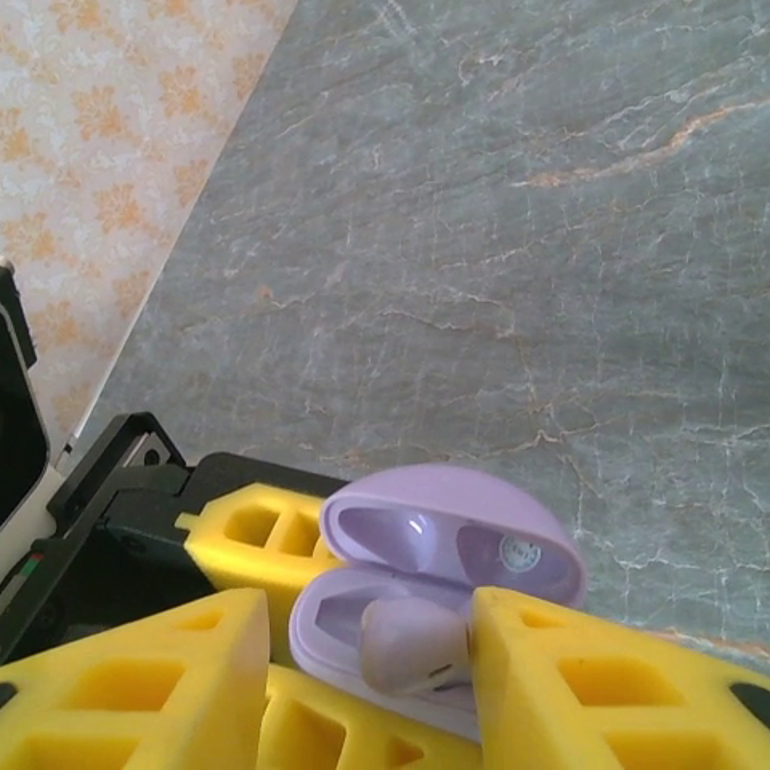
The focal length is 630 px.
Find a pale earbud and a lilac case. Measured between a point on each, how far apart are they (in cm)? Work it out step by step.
Pale earbud: at (413, 645), depth ≈ 9.4 cm
Lilac case: at (433, 533), depth ≈ 11.0 cm
Offset across the image ≈ 1.4 cm
Depth offset = 11.0 − 9.4 = 1.6 cm
Distance = √(offset across the image² + depth offset²) = √(1.4² + 1.6²) = 2.1 cm
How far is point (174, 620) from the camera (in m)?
0.078
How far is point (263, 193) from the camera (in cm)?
56.6
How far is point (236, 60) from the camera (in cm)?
70.6
